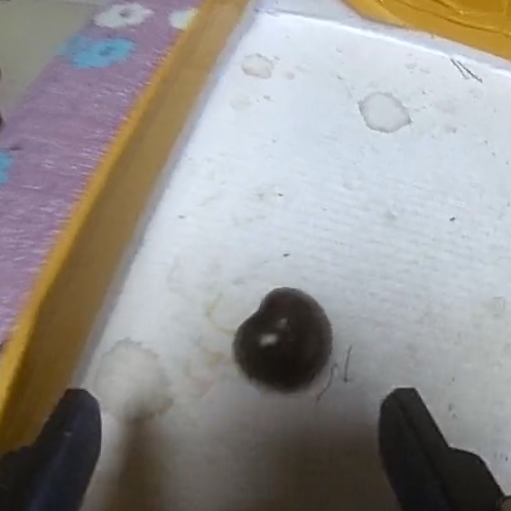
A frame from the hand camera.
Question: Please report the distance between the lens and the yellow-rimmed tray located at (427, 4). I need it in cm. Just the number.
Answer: 22.7

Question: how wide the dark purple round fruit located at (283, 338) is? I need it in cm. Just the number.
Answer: 2.5

